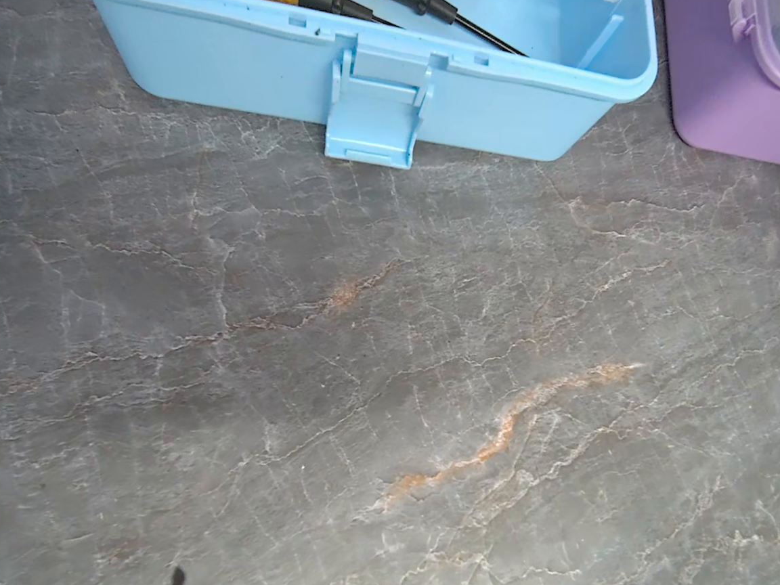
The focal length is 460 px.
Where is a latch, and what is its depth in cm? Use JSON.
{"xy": [379, 78], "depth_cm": 21.5}
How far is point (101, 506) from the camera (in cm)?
20.6
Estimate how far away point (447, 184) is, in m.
0.272
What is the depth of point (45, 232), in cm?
21.8
